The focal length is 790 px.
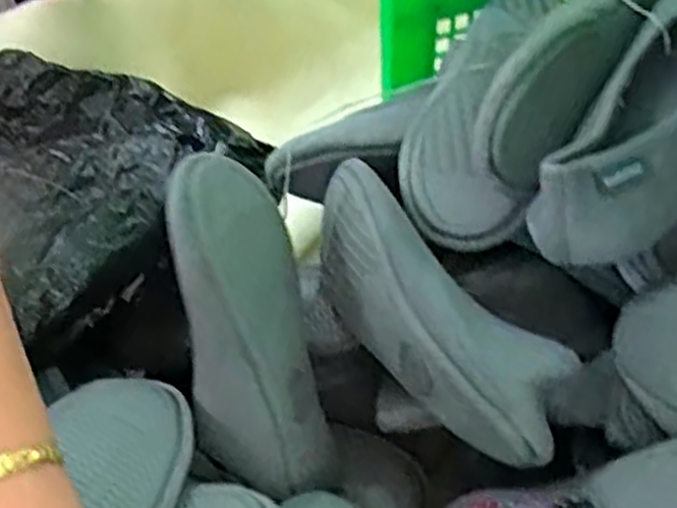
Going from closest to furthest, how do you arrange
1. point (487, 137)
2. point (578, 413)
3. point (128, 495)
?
point (128, 495) < point (487, 137) < point (578, 413)

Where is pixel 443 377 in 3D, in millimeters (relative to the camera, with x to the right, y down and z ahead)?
(59, 69, 444)

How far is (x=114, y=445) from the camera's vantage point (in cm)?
44.0

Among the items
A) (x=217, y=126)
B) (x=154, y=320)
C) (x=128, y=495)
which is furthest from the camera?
(x=217, y=126)

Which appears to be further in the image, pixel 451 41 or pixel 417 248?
pixel 451 41

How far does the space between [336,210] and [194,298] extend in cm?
11.3

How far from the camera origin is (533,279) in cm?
54.5

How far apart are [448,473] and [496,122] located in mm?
263

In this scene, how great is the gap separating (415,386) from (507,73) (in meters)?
0.190

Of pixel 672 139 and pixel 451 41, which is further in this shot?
pixel 451 41

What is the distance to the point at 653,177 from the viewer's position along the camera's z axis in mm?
421

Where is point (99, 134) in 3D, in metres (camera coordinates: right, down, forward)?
(-0.206, -0.103, 0.680)

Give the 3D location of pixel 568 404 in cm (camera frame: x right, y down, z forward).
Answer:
(15.0, 9.9, 52.2)

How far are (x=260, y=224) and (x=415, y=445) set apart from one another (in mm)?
209

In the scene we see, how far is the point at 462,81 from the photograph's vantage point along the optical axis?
548mm

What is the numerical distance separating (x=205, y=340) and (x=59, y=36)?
47.6cm

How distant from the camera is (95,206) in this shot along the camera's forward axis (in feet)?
1.744

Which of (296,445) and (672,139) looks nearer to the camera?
(672,139)

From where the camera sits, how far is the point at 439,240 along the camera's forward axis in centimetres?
50.8

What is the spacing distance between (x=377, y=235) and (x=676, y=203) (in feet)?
0.544

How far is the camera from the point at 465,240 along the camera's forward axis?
19.88 inches

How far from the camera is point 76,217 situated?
0.522m

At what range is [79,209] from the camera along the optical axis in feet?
1.727
